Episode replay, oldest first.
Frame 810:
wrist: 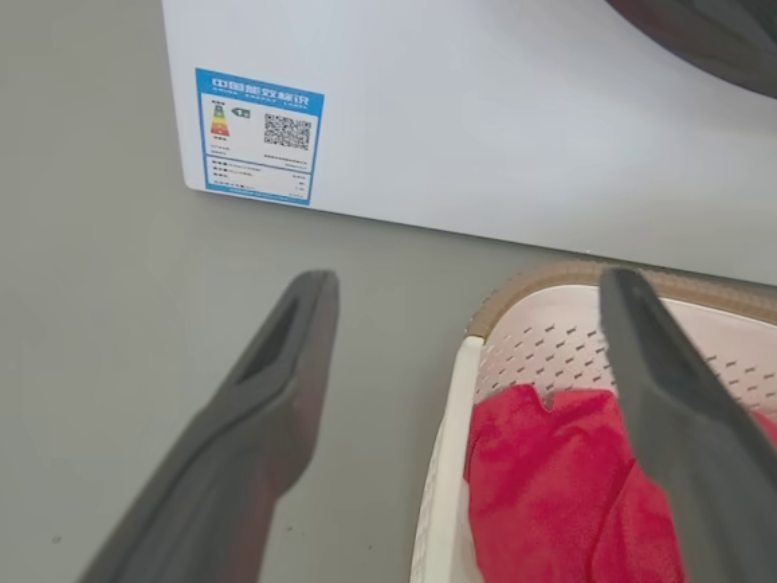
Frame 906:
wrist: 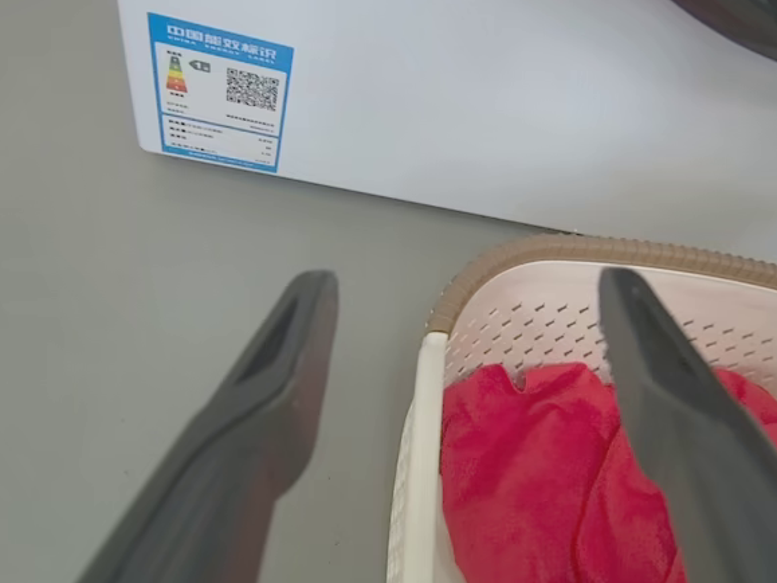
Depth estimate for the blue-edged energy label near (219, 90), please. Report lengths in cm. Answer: 37.8 cm
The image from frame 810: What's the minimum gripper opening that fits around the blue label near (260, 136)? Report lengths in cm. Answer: 7.2 cm
